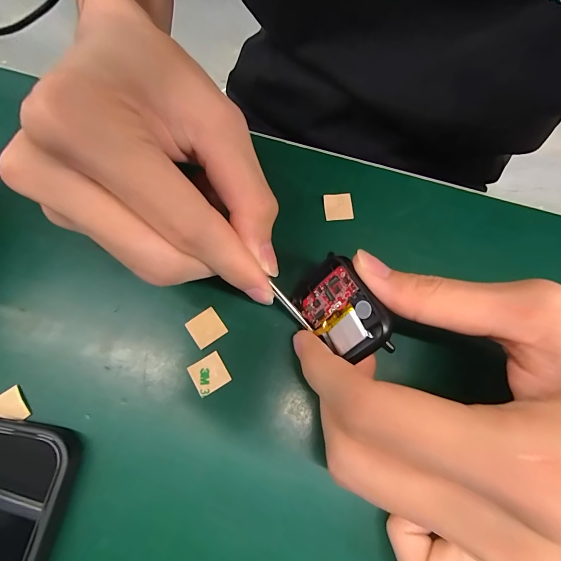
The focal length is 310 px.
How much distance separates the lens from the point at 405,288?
0.12 m

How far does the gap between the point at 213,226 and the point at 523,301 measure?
0.358 ft

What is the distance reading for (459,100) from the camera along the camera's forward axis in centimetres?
24.8

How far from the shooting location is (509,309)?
0.10m

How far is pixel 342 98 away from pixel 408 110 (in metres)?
0.06

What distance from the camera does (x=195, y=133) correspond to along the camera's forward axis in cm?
12.0

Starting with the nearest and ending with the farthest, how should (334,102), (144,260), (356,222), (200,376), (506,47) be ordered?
(144,260)
(200,376)
(356,222)
(506,47)
(334,102)

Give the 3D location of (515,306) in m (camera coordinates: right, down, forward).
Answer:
(0.079, 0.009, 0.103)

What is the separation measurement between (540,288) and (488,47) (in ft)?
0.67

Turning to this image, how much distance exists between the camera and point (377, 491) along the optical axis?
0.10m

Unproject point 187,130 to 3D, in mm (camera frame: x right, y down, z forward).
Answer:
(-36, -58, 119)

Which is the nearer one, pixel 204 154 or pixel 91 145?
pixel 91 145

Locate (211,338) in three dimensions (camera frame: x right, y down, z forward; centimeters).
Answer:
(-3.2, 2.8, 14.6)

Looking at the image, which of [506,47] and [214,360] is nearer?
[214,360]

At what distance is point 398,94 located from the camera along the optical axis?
279 millimetres

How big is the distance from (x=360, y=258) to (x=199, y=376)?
0.09 m

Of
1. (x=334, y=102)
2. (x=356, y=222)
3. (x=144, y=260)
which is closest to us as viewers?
(x=144, y=260)

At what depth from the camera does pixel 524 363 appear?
0.10 m

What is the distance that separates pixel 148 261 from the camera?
11.0 cm

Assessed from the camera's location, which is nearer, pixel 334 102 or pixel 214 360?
pixel 214 360

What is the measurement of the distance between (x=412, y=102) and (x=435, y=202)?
15.8 cm

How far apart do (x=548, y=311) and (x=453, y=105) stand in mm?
225

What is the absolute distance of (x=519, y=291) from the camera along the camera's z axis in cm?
10.5
